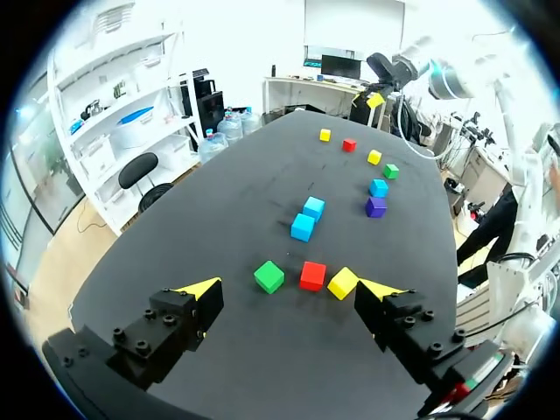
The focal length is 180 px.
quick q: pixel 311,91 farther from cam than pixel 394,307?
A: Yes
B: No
A: Yes
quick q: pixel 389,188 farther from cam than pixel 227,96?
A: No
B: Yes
A: No
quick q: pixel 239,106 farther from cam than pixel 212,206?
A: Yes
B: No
A: Yes
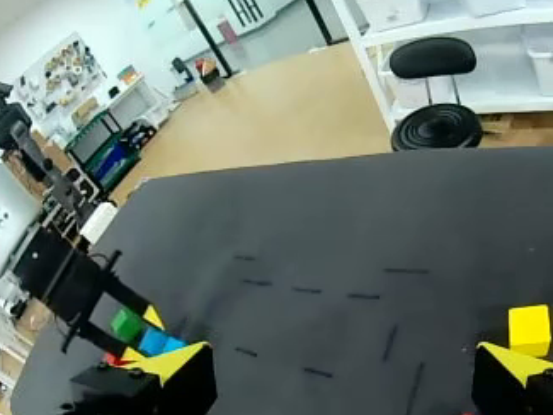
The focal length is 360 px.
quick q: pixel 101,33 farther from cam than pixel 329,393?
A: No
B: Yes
B: Yes
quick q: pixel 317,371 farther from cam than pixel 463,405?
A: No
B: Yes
B: Yes
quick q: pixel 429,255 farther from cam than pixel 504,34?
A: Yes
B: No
B: No
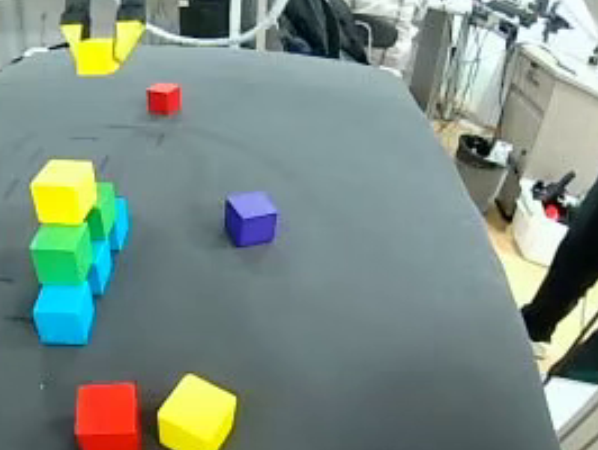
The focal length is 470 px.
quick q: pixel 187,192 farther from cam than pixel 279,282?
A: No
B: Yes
B: Yes
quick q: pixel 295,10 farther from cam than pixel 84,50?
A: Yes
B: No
A: Yes
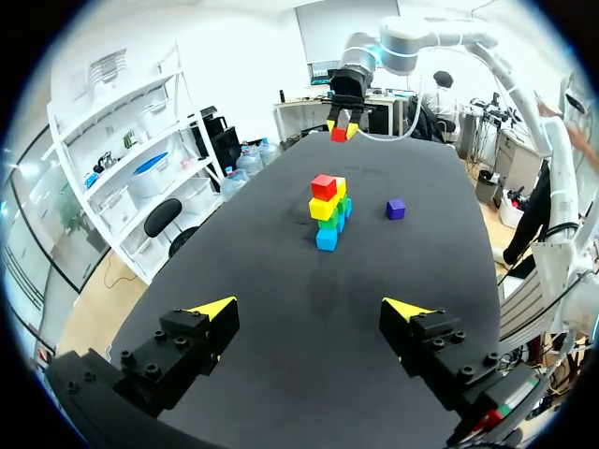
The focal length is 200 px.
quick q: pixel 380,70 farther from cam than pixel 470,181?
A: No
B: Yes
B: Yes
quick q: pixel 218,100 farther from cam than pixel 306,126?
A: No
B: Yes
A: No
